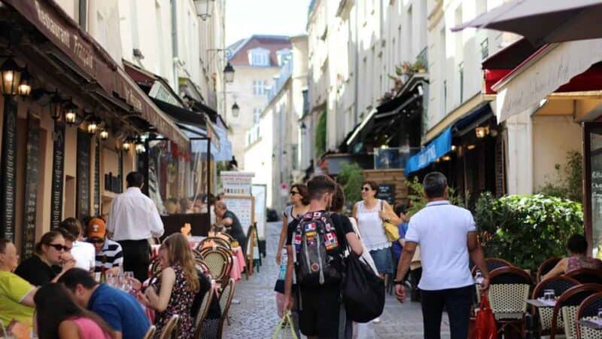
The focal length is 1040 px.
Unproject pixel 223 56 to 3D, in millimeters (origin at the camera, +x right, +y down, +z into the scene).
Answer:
(-4543, -6627, 61375)

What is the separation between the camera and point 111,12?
18.4m

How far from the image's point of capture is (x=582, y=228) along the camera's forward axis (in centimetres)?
1345

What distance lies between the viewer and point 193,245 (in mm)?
16250

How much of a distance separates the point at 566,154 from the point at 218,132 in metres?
8.47

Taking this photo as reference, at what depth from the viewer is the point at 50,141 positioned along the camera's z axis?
1368 centimetres

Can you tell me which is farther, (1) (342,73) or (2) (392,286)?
(1) (342,73)

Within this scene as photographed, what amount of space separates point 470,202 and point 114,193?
22.9 feet

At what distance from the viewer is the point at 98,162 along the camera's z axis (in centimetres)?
1722

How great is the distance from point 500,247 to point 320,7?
161ft

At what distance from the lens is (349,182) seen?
30.0 metres

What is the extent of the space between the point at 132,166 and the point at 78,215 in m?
5.30

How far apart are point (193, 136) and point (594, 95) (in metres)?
10.8

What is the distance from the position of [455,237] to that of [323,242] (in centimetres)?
105

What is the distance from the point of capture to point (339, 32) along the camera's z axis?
51.5 meters

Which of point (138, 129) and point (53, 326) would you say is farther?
point (138, 129)

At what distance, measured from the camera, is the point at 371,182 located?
46.1 ft

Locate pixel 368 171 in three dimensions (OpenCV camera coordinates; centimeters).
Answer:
(187, 5, 2891)

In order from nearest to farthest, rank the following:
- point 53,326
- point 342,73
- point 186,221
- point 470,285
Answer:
point 53,326 → point 470,285 → point 186,221 → point 342,73

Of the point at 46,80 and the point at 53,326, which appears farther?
the point at 46,80

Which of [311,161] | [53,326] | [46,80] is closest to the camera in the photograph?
[53,326]

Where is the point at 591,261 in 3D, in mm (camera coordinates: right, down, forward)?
(2710, 861, 9734)

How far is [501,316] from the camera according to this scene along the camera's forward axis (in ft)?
32.7
